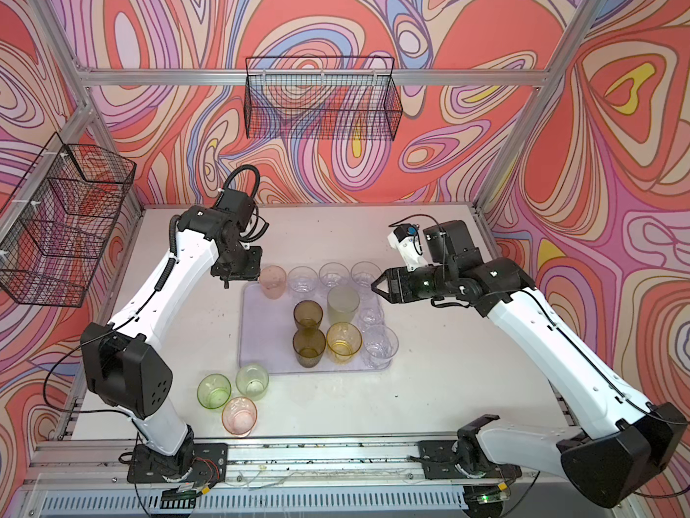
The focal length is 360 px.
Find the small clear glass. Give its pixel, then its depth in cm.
(371, 315), 93.1 cm
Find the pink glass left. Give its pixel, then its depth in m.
(239, 415), 0.810 m
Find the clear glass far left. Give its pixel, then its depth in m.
(333, 274), 0.999 m
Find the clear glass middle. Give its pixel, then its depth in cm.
(302, 280), 99.3 cm
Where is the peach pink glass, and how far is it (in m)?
(272, 279), 1.006 m
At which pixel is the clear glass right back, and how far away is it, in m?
(362, 273), 0.986 m
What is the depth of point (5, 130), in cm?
69.8
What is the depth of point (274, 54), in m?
0.89
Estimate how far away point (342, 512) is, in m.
0.70
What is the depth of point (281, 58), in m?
0.91
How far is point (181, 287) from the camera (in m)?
0.51
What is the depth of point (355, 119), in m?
1.04
